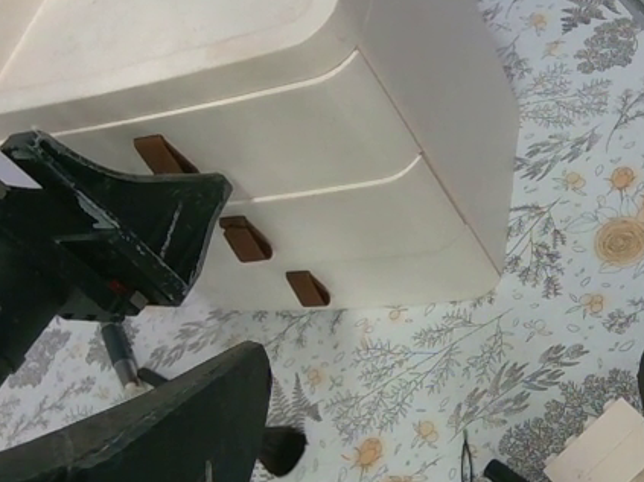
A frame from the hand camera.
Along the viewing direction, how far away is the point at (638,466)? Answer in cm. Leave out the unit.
33.1
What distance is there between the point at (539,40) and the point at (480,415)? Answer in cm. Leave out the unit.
35.2
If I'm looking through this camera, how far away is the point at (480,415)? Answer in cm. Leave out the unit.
42.9
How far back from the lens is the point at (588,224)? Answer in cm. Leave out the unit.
46.1
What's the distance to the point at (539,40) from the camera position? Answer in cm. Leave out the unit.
58.4
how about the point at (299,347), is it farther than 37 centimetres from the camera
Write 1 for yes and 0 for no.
1
